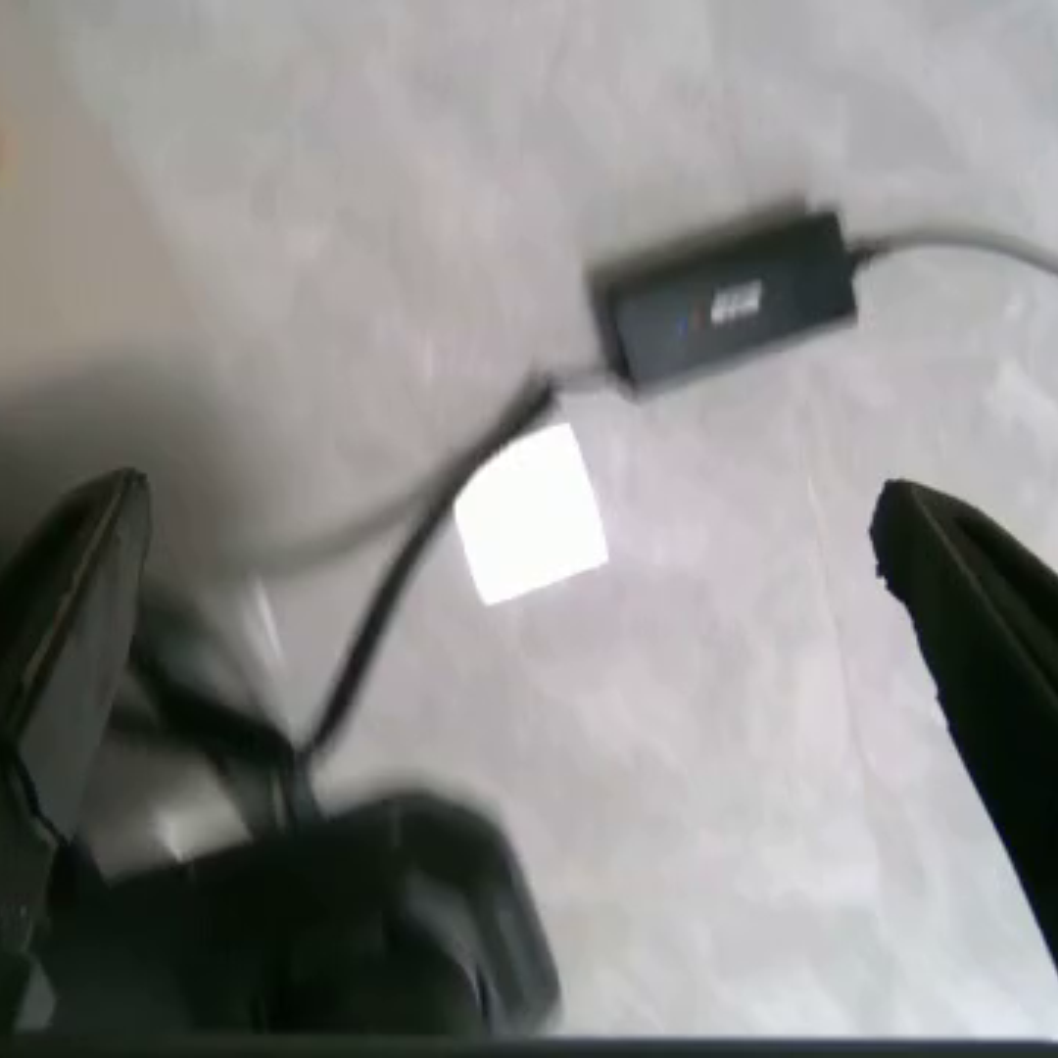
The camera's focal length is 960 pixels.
- the black adapter grip opening: 0.096 m
- length of the black adapter: 0.208 m
- depth of the black adapter: 0.762 m
